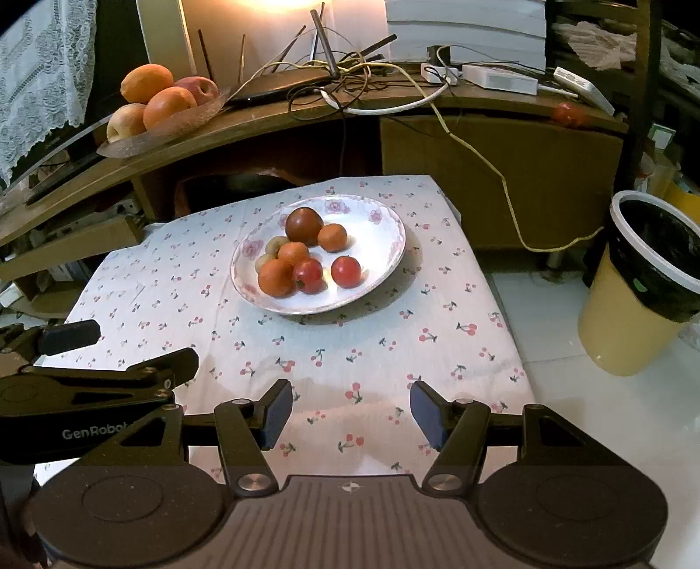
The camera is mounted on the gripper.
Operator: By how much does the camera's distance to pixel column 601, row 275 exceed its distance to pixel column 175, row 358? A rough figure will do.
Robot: 293 millimeters.
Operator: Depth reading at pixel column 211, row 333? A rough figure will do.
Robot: 304 millimeters.
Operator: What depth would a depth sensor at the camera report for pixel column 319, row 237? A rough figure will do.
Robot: 335 millimeters.
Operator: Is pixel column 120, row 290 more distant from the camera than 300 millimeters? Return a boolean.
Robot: True
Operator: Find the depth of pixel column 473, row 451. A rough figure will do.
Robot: 68 millimeters.
